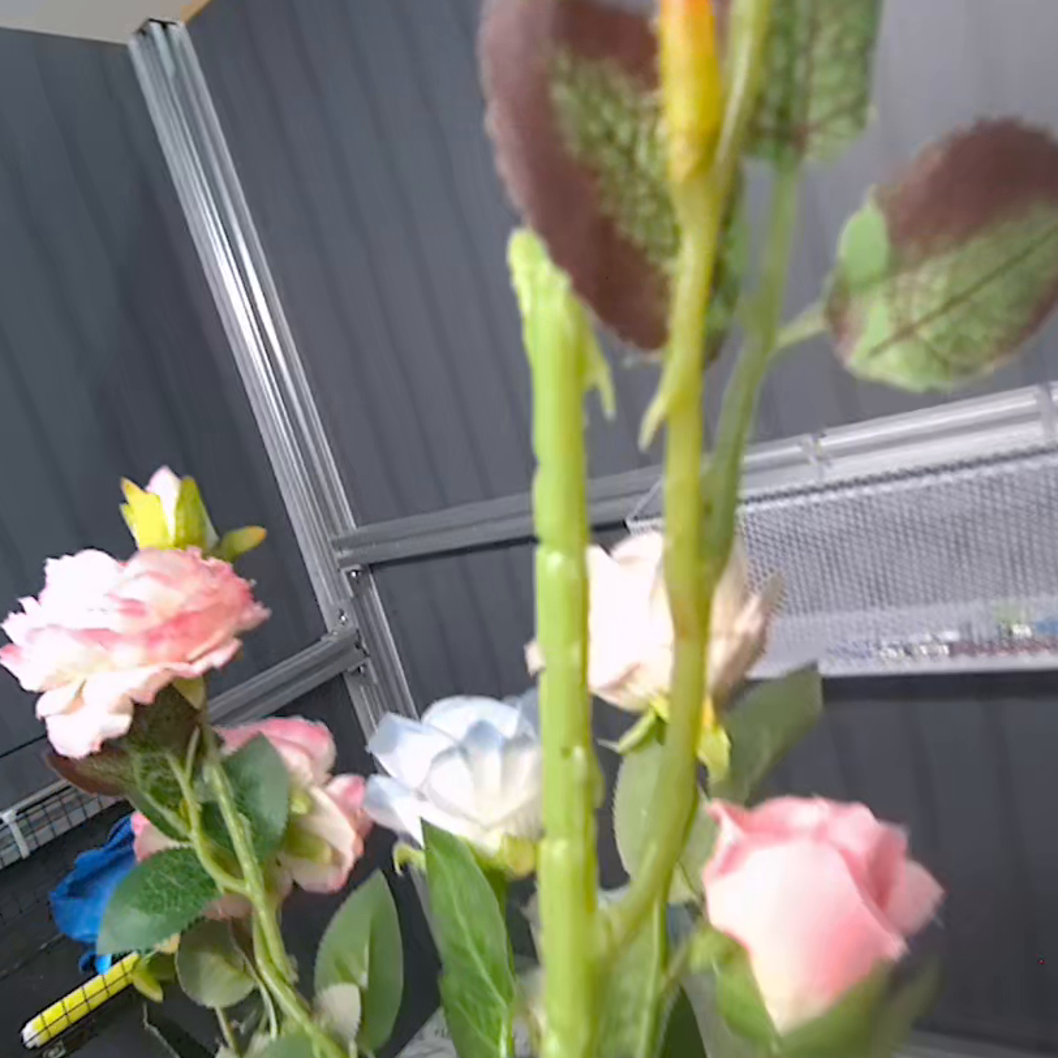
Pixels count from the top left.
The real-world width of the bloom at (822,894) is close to 46 millimeters.
